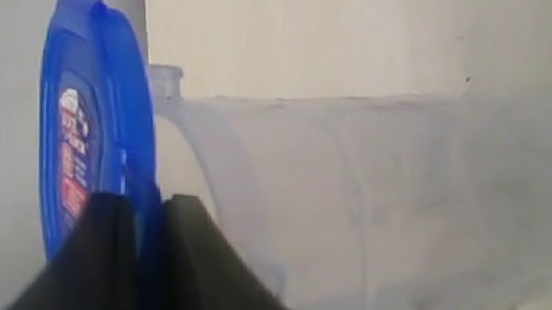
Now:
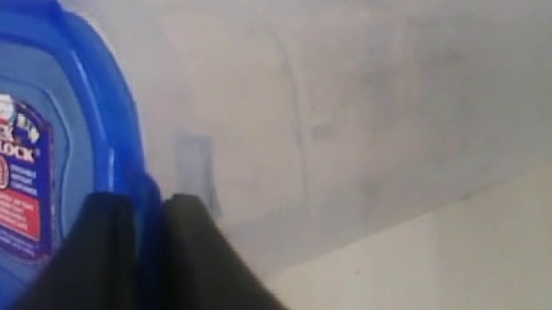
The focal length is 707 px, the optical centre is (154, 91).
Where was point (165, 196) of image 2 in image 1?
moved
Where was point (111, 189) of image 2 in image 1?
moved
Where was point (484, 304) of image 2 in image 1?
out of view
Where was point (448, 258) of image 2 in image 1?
out of view
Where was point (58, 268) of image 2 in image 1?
on the gripper
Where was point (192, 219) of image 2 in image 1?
on the gripper
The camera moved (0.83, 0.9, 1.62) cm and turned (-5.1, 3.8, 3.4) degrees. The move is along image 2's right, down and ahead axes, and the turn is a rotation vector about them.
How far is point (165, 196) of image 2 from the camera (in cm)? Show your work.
In image 1: it moved, so can't triangulate
Depth ~ 13.1 cm
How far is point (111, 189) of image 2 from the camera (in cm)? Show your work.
In image 1: it moved, so can't triangulate
Depth ~ 12.2 cm
